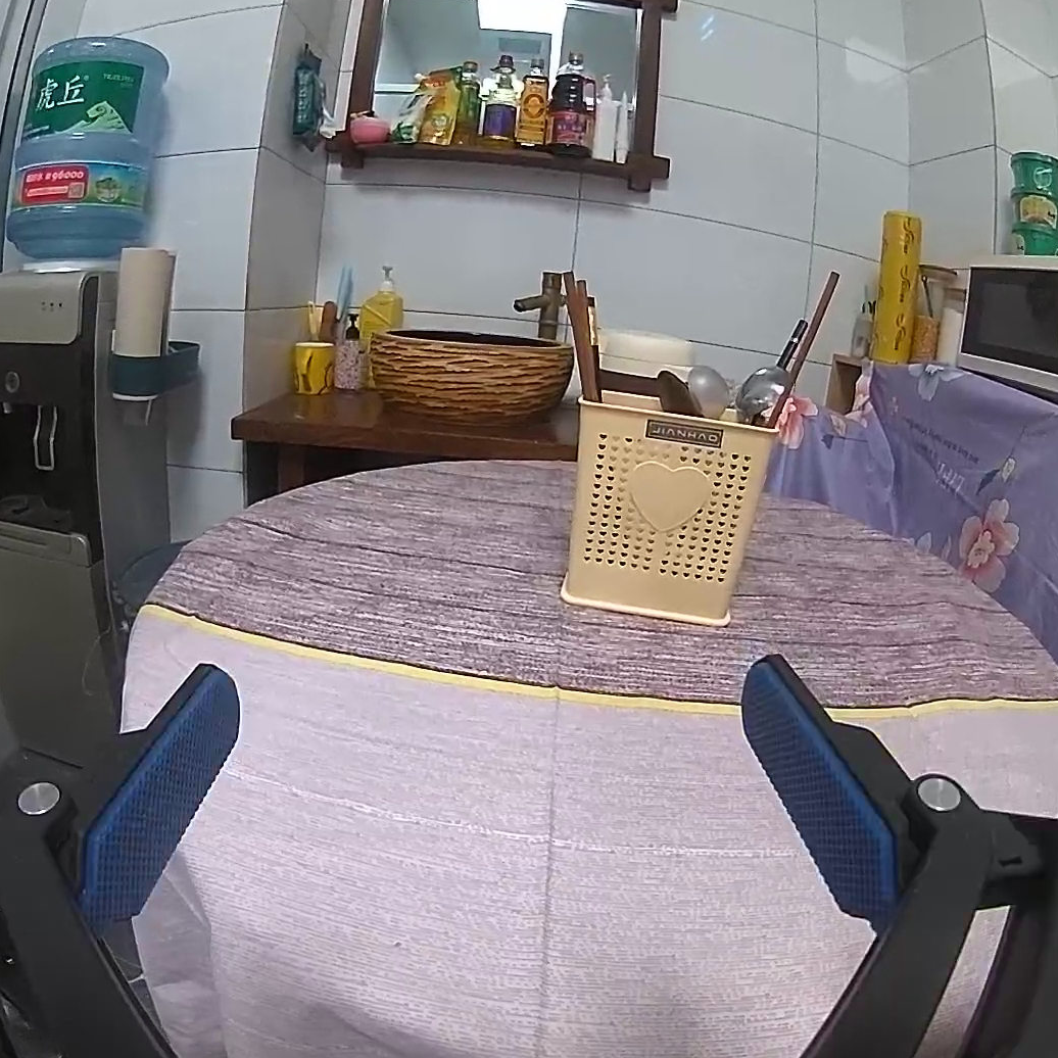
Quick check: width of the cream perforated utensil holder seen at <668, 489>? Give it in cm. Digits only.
13.2
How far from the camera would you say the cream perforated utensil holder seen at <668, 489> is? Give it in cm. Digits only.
42.8
